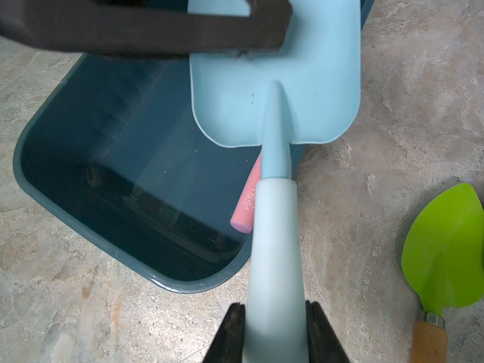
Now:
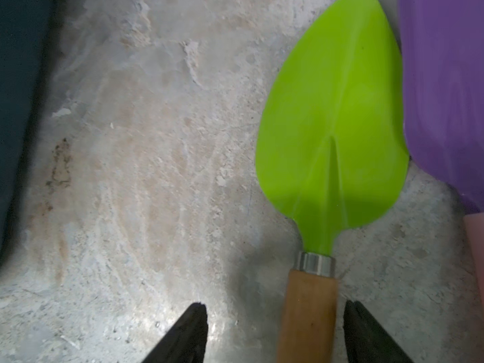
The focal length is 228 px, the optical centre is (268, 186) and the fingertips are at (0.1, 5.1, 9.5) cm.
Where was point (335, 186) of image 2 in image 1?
[444, 282]
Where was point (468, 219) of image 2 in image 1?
out of view
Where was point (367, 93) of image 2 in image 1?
[468, 238]
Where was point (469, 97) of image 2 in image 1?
out of view
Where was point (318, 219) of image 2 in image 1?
[433, 296]
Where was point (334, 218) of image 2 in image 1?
[444, 297]
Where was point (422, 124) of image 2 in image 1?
out of view
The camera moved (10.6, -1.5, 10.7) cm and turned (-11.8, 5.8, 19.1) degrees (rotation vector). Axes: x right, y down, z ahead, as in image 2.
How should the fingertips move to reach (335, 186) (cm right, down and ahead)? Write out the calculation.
In image 1: (444, 282)
Lens distortion: small
With the camera's turn undone = (444, 282) rotated by (11.8, -5.8, -19.1) degrees = (416, 175)
Disparity in x = 416 - 335 = 81 px
Pixels from centre = 416 - 268 = 148 px
Depth = (focal length × move right - pixels from centre × move ahead) / disparity = (228 × 10.6 - 148 × 10.7) / 81 = (2416.8 - 1583.6) / 81 = 833.2 / 81 = 10.3 cm
Right of the camera = (x - centre x) × depth / focal length = (335 - 268) × 10.3 / 228 = 3.0 cm
Down from the camera = (y - centre y) × depth / focal length = (186 - 186) × 10.3 / 228 = 0.0 cm
Offset = (right, down, depth) - fingertips = (3.0, 0.0, 10.3) - (0.1, 5.1, 9.5) = (2.9, -5.1, 0.8) cm
Is that point where the fingertips would close? no
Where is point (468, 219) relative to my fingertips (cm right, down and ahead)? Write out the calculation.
In image 1: out of view, so can't triangulate
Estimated depth ≈ 9.9 cm
Right of the camera = (x - centre x) × depth / focal length = (468 - 268) × 9.9 / 228 = 8.7 cm
Down from the camera = (y - centre y) × depth / focal length = (219 - 186) × 9.9 / 228 = 1.4 cm
Offset = (right, down, depth) - fingertips = (8.7, 1.4, 9.9) - (0.1, 5.1, 9.5) = (8.6, -3.7, 0.4) cm
Is that point where the fingertips would close? no
